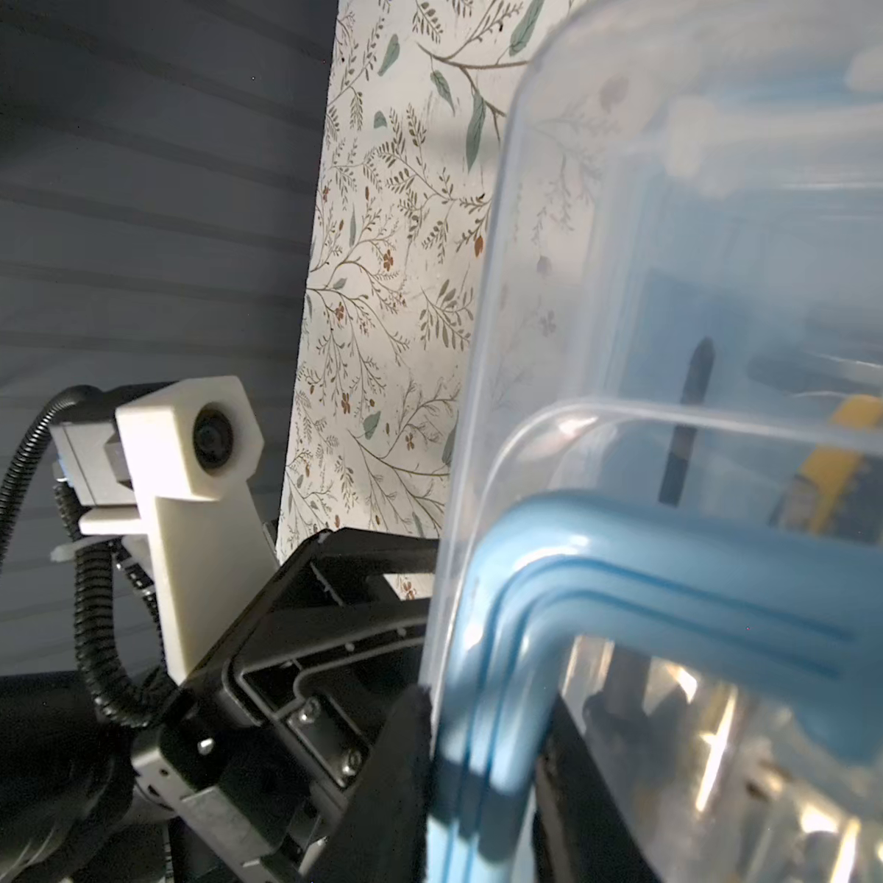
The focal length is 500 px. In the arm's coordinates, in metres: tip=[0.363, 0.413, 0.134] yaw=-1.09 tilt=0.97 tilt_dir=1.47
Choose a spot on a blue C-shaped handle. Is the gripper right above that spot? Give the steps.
Blue C-shaped handle: at (545, 580)
Spot straight below the gripper: (756, 581)
Offset right in the image: about 0.022 m, ignoring height (the point only appears left of the landing spot because of the viewpoint)
Offset up in the image: about 0.028 m
Image right, in the arm's axes = (cos(yaw), sin(yaw)) = (cos(-1.09), sin(-1.09)) = (0.462, -0.887)
Image up, in the arm's axes = (-sin(yaw), cos(yaw)) = (0.887, 0.462)
Move = offset right * image right + offset up * image up = 0.022 * (0.462, -0.887) + 0.028 * (0.887, 0.462) = (0.035, -0.007) m
New position = tip + move = (0.363, 0.413) + (0.035, -0.007) = (0.398, 0.406) m
Distance to move = sqrt(0.035^2 + (-0.007)^2) = 0.036 m
Lined up (within 0.02 m)? 0.036 >= 0.02, so no
